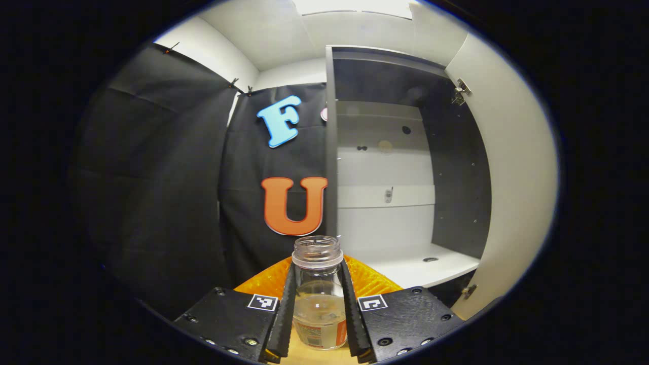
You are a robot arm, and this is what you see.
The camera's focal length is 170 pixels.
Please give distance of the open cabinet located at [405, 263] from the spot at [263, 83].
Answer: 229.9 centimeters
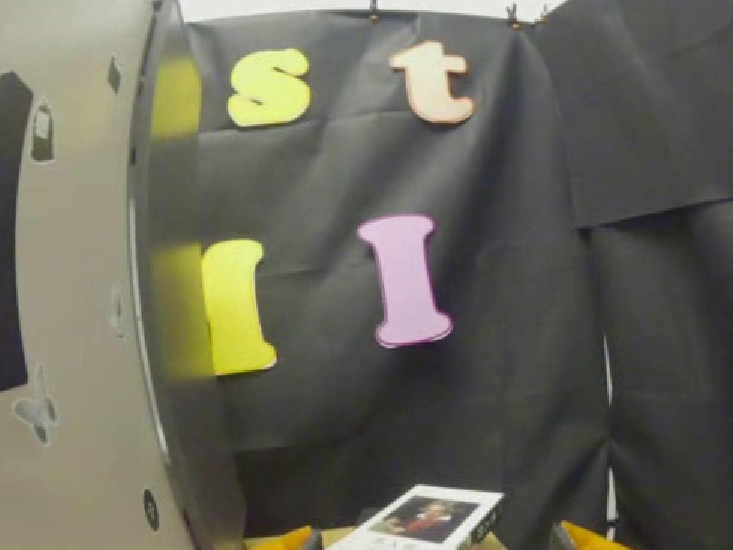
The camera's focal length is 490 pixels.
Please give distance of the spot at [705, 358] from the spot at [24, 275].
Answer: 86.6 centimeters
